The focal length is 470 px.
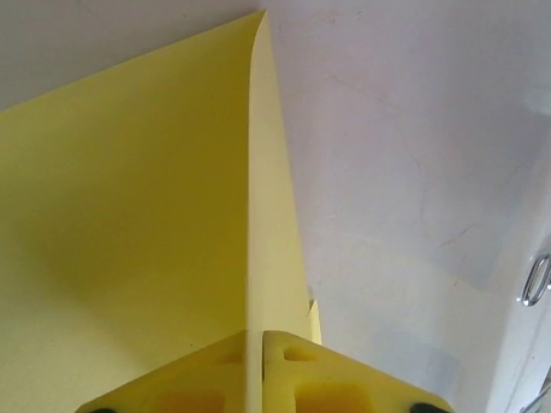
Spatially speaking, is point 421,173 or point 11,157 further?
point 421,173

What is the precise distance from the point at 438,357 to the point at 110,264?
24.6 centimetres

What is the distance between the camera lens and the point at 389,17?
0.145 m

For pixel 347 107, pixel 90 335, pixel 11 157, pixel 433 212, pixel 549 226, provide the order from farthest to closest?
pixel 549 226, pixel 433 212, pixel 347 107, pixel 90 335, pixel 11 157

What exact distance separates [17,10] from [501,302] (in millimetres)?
362

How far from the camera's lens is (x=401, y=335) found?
0.240 metres

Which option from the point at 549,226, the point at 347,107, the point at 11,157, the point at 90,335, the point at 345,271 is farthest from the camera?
the point at 549,226

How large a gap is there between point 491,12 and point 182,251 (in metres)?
0.161

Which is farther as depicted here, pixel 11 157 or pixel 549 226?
pixel 549 226

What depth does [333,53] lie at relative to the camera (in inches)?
5.23

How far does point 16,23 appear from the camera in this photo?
0.247 ft

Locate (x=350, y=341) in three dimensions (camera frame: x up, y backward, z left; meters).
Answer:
(-0.056, -0.202, -0.031)

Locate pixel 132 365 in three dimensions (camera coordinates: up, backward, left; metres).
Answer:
(-0.039, -0.118, 0.035)

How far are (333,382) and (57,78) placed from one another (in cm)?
7.0

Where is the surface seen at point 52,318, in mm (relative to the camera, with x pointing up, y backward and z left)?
(-23, -98, 47)

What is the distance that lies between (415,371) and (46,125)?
0.248 meters

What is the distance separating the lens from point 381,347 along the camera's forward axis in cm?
22.8

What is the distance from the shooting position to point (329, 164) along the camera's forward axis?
14.9 cm

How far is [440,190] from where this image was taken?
214 millimetres

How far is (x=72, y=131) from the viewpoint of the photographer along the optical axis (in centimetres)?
8.7

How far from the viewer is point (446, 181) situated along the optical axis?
8.47 inches

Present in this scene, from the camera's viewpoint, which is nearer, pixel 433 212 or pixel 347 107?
pixel 347 107

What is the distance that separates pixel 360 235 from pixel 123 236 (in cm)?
9.9
